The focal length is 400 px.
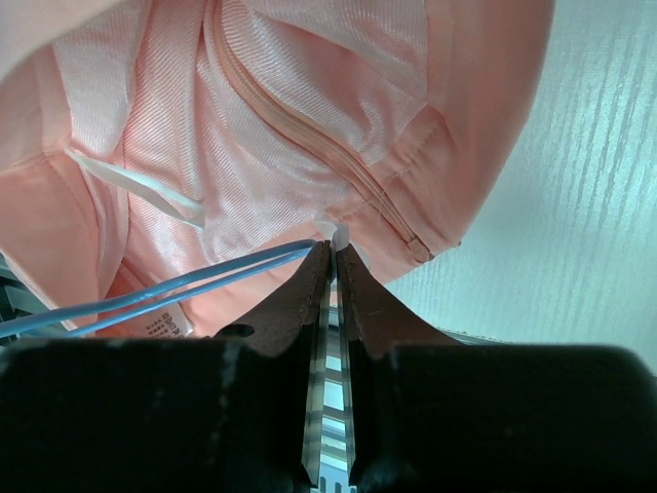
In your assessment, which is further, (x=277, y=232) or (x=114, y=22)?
(x=277, y=232)

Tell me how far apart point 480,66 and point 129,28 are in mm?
112

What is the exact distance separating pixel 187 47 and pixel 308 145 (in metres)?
0.053

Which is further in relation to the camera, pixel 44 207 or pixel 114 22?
pixel 44 207

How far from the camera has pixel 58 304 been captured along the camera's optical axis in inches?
6.93

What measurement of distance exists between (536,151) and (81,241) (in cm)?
20.3

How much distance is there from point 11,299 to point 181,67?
317 mm

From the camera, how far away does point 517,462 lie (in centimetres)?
3.3

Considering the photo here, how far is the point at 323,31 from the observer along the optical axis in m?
0.122

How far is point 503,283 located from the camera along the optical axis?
0.573 feet

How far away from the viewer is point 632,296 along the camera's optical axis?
0.154m

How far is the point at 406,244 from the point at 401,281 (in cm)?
2.2

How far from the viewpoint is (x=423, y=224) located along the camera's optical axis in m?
0.167

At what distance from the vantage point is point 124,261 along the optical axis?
23.4 centimetres

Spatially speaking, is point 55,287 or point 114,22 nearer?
point 114,22

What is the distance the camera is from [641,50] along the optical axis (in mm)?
128

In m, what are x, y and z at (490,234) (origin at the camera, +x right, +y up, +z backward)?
(0.066, 0.006, -0.169)

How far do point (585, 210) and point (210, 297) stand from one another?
195 millimetres

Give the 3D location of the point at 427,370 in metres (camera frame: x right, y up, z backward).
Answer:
(0.009, -0.011, -0.036)

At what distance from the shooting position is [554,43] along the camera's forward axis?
13.6 cm

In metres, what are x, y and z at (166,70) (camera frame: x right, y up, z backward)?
(-0.058, 0.063, -0.139)
